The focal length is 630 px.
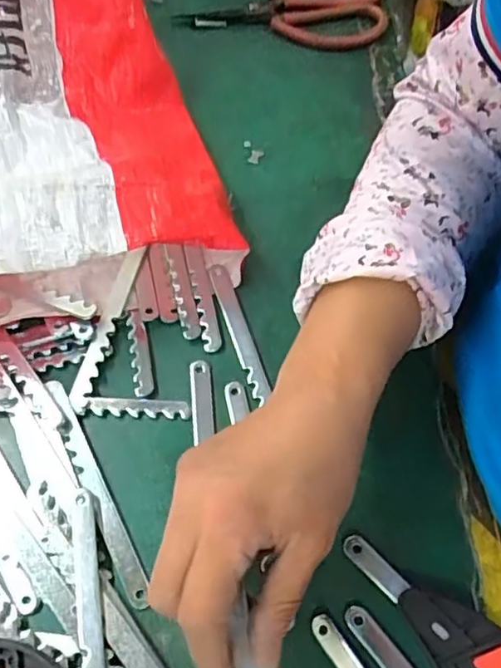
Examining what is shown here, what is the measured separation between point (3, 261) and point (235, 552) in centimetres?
22.4

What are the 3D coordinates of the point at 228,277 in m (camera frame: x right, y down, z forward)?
(-0.015, -0.039, 0.450)

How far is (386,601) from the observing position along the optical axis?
32.6 cm

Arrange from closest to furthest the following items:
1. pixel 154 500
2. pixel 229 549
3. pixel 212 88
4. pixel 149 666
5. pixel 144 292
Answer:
pixel 229 549 < pixel 149 666 < pixel 154 500 < pixel 144 292 < pixel 212 88

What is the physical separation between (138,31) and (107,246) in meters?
0.186

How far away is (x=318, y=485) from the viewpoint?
0.873 feet

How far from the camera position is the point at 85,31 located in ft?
1.550

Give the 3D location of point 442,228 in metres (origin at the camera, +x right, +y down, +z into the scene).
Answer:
(0.103, -0.056, 0.337)

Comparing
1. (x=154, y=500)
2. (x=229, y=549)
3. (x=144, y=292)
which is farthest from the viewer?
(x=144, y=292)

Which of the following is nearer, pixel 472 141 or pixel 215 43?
pixel 472 141

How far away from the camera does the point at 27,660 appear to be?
1.004 ft

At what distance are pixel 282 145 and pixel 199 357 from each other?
0.204 metres

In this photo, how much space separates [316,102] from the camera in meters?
0.538

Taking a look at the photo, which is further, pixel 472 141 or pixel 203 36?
pixel 203 36

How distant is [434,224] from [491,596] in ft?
0.668

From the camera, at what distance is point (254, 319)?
435 mm

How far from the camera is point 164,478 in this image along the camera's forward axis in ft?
1.233

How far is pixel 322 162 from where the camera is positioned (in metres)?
0.515

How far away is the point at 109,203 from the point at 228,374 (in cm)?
12.9

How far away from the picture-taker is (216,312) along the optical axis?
434mm

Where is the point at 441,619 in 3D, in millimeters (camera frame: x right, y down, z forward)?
(99, 148, 316)

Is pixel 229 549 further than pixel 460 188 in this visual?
No

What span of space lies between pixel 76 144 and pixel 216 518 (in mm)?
291
